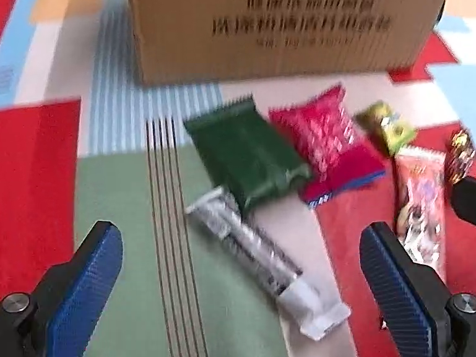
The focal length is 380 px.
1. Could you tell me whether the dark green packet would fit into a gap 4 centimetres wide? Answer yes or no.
no
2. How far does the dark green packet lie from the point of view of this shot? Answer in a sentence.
It's 23.2 centimetres away.
